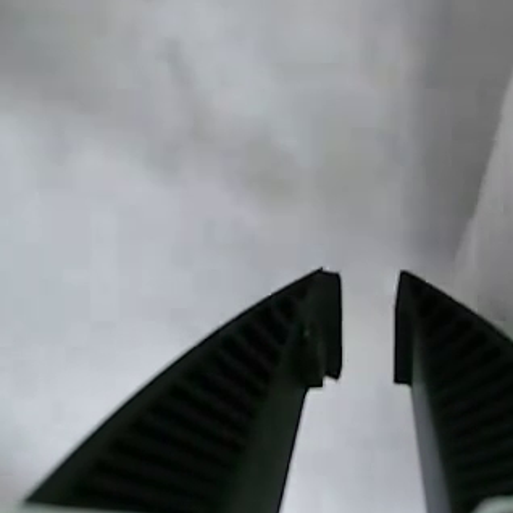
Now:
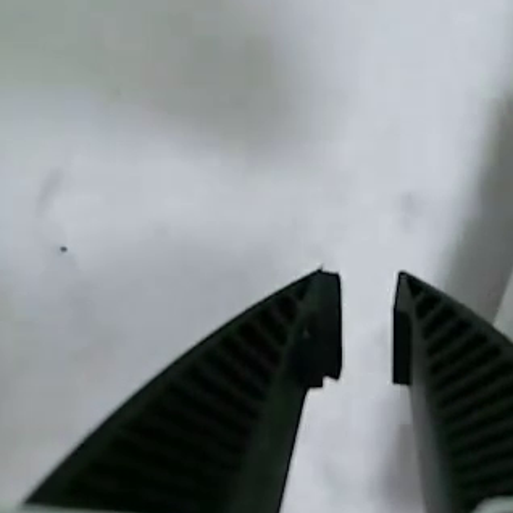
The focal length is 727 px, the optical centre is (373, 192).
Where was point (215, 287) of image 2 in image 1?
out of view
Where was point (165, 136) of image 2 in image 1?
out of view
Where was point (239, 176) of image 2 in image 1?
out of view
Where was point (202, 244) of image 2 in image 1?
out of view
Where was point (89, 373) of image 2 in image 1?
out of view
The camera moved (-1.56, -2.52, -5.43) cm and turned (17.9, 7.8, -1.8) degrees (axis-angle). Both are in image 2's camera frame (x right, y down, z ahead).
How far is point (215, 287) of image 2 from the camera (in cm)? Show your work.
In image 1: out of view, so can't triangulate
Depth ≈ 16.1 cm
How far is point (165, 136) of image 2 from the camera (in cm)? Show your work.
In image 1: out of view, so can't triangulate
Depth ≈ 14.8 cm
